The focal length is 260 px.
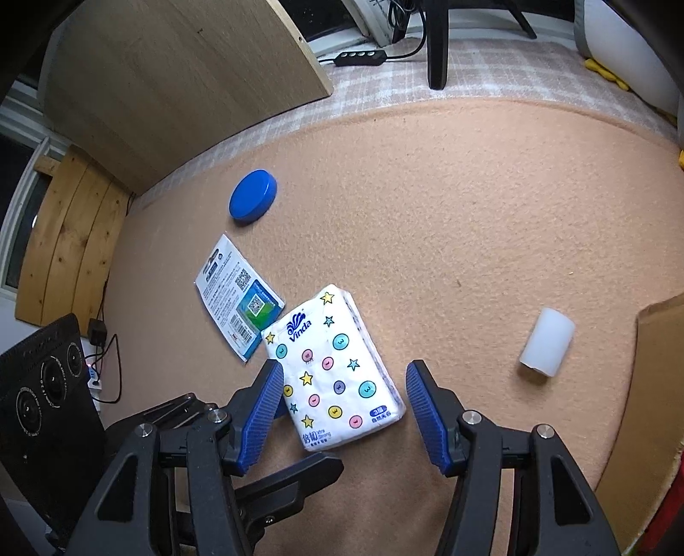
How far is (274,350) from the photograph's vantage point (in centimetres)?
13.6

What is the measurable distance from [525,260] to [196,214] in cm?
32.4

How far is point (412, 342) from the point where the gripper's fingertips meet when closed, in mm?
37

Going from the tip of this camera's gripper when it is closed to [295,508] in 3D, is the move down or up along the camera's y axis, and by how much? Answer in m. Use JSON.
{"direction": "down", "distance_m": 0.042}

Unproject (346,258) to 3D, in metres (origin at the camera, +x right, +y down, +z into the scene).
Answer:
(0.002, -0.023, 0.162)

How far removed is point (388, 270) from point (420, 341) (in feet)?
0.14

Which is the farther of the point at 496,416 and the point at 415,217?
the point at 415,217

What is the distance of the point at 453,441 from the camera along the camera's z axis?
6.6 centimetres

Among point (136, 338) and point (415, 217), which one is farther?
point (136, 338)

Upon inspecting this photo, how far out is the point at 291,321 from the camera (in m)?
0.14

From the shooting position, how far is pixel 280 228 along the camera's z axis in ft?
0.64

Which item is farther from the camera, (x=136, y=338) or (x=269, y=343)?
(x=136, y=338)

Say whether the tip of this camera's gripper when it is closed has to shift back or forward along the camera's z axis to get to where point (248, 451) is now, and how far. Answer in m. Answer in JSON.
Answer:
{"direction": "back", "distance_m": 0.062}

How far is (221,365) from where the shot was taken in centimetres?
19.4

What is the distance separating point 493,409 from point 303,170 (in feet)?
0.70

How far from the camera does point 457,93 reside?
0.15 metres

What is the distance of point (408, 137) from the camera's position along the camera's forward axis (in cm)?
16.2

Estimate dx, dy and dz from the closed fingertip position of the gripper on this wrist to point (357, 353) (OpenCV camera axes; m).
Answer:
(0.005, -0.010, -0.012)

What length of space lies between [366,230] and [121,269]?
0.54 m

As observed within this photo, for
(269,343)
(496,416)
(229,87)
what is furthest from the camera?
(229,87)

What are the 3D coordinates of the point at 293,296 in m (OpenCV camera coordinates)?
(-0.033, 0.000, 0.174)

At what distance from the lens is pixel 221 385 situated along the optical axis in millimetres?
190

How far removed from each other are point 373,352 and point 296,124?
235 mm

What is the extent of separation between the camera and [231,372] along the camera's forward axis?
0.19 meters

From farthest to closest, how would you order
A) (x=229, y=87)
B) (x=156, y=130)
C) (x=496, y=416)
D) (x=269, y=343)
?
(x=156, y=130), (x=229, y=87), (x=269, y=343), (x=496, y=416)

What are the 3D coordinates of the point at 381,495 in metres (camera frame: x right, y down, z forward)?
(0.021, 0.114, 0.118)

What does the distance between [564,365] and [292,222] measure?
197 mm
